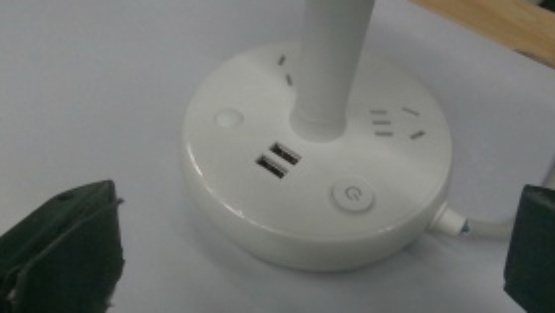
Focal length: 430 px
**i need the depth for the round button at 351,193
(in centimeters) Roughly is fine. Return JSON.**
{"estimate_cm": 16}

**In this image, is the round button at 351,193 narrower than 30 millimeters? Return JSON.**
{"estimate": true}

